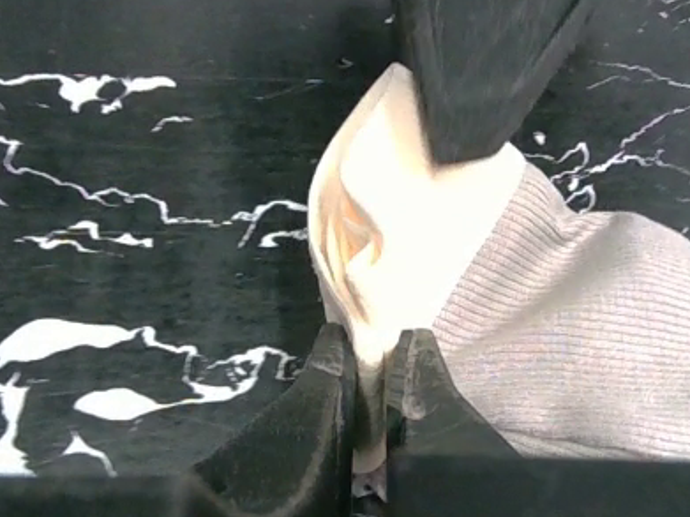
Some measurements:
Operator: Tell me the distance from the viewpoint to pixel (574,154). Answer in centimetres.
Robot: Approximately 19.7 centimetres.
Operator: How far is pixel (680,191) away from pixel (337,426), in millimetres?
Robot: Approximately 139 millimetres.
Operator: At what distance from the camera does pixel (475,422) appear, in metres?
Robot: Approximately 0.094 metres.
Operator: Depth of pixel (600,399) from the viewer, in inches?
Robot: Approximately 6.2 inches.
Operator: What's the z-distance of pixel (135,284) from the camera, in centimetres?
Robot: Approximately 17.2 centimetres.
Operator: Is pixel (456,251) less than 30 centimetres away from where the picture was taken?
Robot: Yep.
